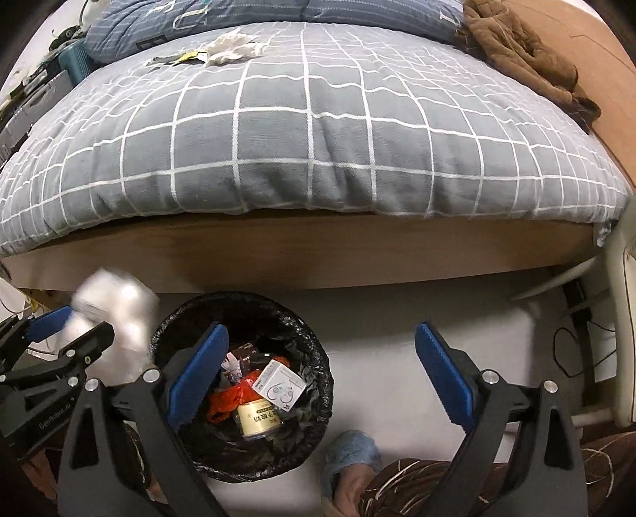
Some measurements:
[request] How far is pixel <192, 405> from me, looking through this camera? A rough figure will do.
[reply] Around 3 in.
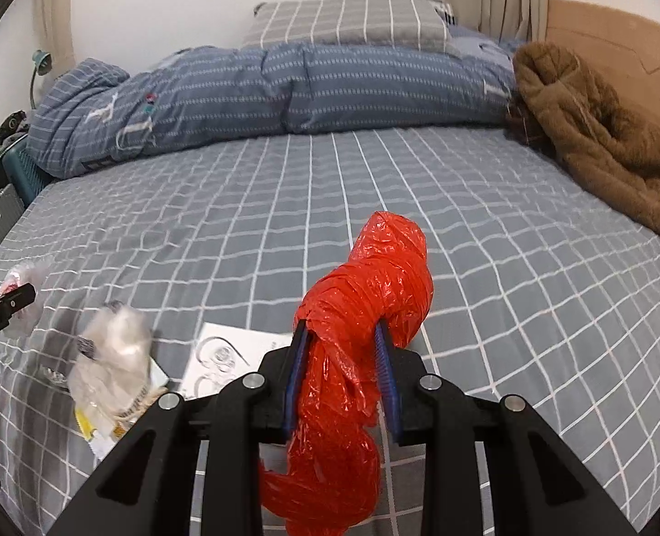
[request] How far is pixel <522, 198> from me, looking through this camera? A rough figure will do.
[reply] Around 14 in.
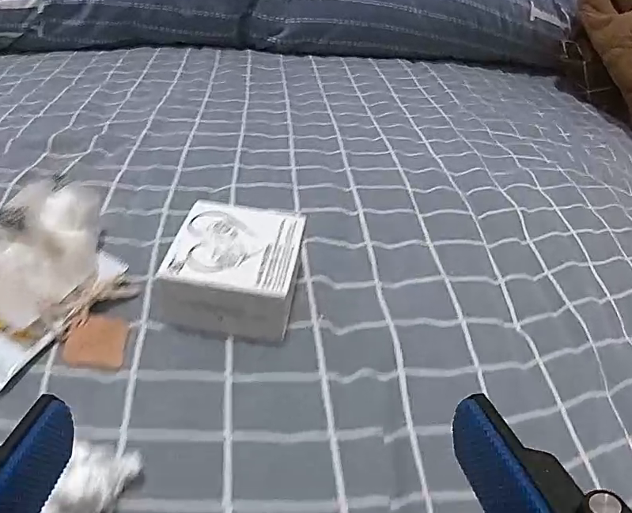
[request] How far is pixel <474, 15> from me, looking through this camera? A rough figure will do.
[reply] Around 29 in.
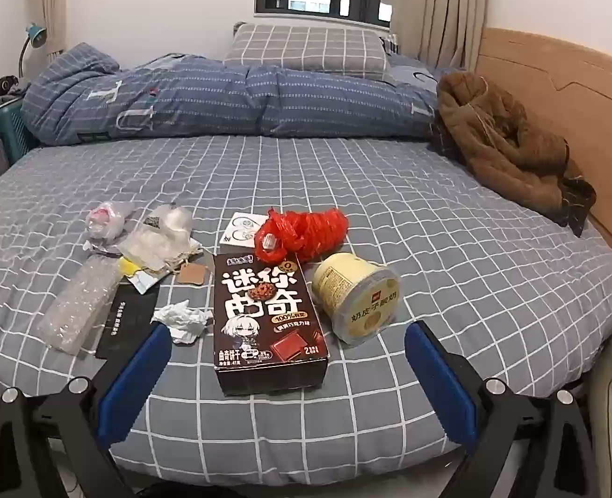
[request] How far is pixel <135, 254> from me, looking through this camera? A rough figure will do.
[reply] Around 13 in.
